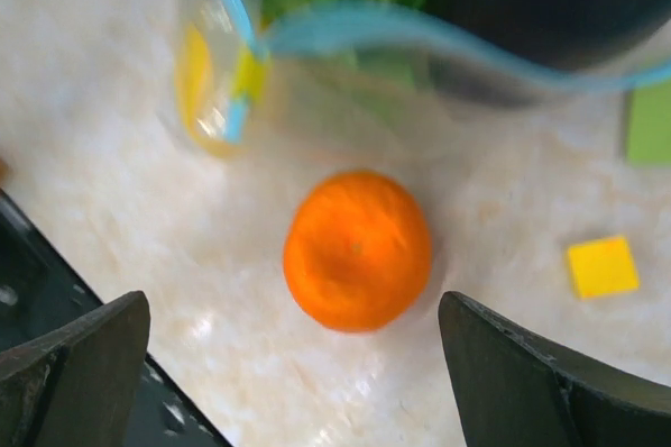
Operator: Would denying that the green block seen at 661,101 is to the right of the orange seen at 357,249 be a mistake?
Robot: yes
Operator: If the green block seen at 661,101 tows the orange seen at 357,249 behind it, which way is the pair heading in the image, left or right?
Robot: right
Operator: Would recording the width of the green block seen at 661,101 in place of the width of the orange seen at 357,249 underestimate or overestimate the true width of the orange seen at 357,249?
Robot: underestimate
